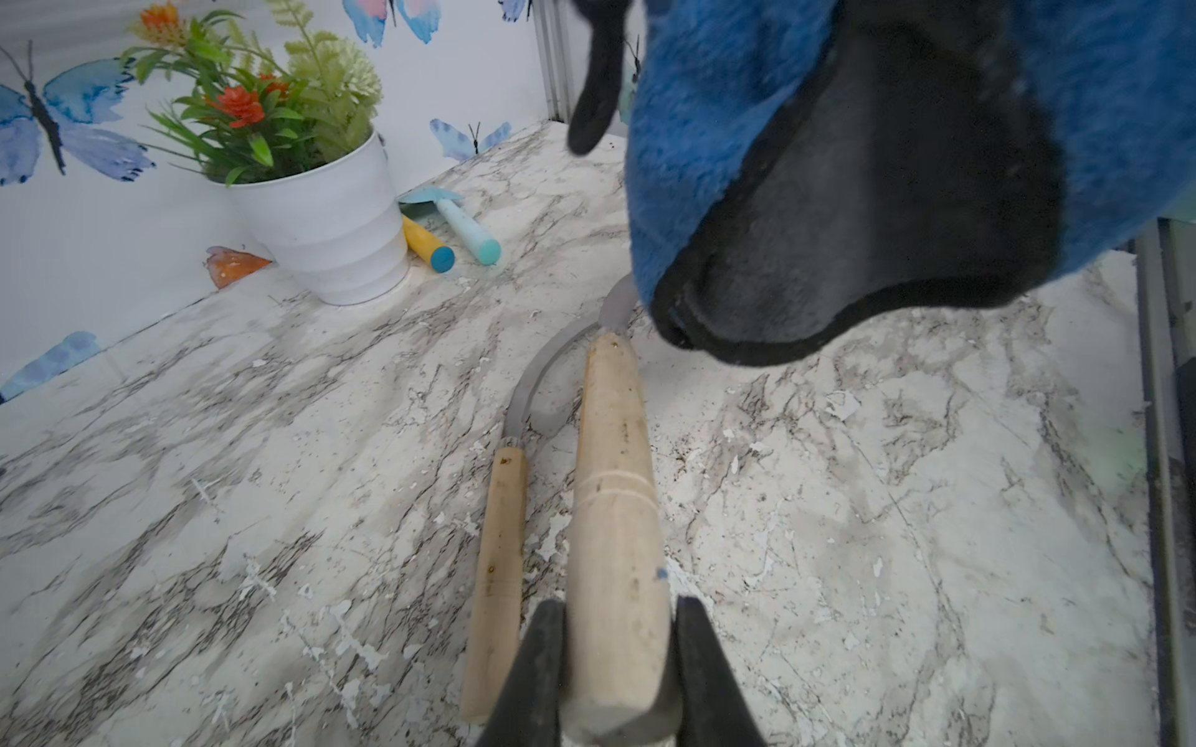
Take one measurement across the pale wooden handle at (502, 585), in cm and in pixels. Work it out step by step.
Real size: about 2.2 cm
Edges: (476, 582), (521, 588)
Size in the image = sqrt((521 - 476)^2 + (588 - 582)^2) = 45 px
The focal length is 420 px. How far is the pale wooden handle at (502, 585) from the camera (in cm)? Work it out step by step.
Depth = focal length * real size / size in the image = 420 * 2.2 / 45 = 20.5 cm
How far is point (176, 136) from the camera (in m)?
0.290
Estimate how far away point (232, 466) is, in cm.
28.7
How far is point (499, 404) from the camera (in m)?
0.303
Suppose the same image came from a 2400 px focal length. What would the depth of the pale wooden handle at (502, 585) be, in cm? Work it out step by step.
Depth = focal length * real size / size in the image = 2400 * 2.2 / 45 = 117.3 cm
